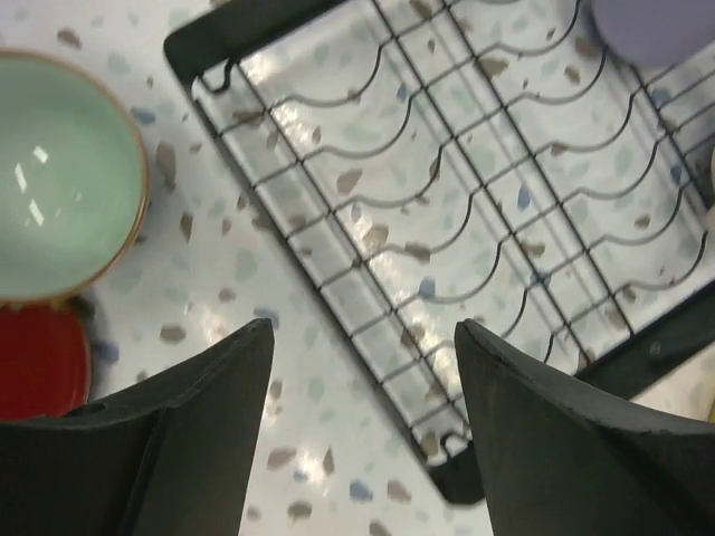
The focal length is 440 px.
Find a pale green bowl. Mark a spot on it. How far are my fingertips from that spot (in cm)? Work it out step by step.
Where the fingertips would meet: at (362, 327), depth ≈ 14.9 cm
Pale green bowl: at (73, 156), depth ≈ 26.3 cm
Ahead = object depth − fingertip depth = 26.3 − 14.9 = 11.4 cm
Right of the fingertips ≈ -17.6 cm
Down from the fingertips ≈ -8.9 cm
Distance = √(ahead² + right² + down²) = √(11.4² + (-17.6)² + (-8.9)²) = 22.8 cm
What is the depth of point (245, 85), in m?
0.278
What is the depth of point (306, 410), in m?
0.293
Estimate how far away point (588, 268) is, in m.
0.310
